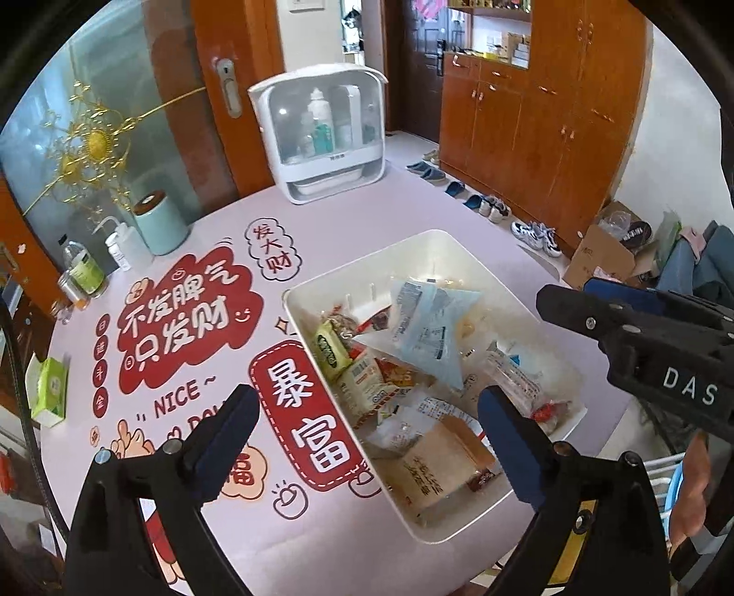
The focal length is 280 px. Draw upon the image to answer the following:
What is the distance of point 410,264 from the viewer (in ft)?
1.353

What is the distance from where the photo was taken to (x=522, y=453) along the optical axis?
7.1cm

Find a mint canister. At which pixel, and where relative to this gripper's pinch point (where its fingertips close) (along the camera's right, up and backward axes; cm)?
(161,225), offset (-45.9, 22.7, -36.2)

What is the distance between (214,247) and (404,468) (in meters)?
0.553

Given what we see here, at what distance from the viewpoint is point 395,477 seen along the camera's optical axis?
25.8 centimetres

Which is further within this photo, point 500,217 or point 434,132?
point 434,132

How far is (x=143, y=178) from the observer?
482 mm

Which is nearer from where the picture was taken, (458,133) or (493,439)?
(493,439)

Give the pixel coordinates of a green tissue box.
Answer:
(51, 390)

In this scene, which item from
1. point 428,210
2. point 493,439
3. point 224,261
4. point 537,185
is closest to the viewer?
point 493,439

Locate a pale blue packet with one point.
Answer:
(427, 335)

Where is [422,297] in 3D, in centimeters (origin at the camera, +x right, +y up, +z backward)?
(7.1, 1.7, -34.7)

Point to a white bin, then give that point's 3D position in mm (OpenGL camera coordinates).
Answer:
(317, 280), at (-59, 38, -344)

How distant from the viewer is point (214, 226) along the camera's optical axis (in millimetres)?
588

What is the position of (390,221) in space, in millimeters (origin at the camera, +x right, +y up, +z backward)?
(50, 178, -544)

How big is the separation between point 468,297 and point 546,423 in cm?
18.4

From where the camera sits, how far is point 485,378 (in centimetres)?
27.6

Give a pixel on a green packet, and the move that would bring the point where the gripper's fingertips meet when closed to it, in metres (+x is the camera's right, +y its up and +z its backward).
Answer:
(333, 351), offset (-0.037, -0.013, -0.201)

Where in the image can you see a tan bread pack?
(436, 468)

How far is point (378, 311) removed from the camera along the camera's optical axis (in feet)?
1.353

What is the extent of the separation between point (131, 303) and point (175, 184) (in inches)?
12.98

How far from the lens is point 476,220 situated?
0.538 m

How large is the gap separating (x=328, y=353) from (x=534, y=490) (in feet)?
0.953
